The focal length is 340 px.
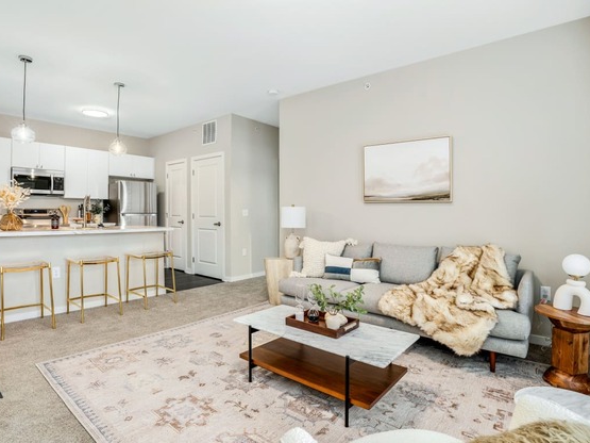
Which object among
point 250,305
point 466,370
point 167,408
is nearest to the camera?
point 167,408

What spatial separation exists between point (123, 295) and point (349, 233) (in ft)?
10.2

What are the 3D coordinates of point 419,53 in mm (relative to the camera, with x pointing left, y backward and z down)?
(-1307, -3629, -1768)

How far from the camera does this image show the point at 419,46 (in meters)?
3.47

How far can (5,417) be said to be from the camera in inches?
74.8

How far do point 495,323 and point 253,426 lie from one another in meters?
1.88

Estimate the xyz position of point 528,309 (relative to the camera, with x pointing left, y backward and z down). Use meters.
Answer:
(-1.78, -2.65, 0.67)

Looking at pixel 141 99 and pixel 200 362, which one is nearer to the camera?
pixel 200 362

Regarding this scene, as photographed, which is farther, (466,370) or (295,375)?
(466,370)

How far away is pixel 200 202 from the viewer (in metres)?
6.28

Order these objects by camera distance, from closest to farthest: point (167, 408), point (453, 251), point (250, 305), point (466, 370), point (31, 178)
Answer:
point (167, 408) < point (466, 370) < point (453, 251) < point (250, 305) < point (31, 178)

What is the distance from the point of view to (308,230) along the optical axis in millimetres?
4771

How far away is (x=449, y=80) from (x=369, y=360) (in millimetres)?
3109

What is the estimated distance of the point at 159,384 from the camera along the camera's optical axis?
7.57ft

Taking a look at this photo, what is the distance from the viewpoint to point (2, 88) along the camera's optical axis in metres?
4.46

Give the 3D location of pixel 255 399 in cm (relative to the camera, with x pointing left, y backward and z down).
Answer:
(25, -215, 113)

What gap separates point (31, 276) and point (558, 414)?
461 cm

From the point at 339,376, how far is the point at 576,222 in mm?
2524

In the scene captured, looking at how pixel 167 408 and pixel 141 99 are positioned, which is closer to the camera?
pixel 167 408

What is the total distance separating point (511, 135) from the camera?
10.8 ft

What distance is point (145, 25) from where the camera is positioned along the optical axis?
3004mm

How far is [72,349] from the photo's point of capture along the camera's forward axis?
287 centimetres

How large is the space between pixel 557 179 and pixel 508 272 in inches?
37.2
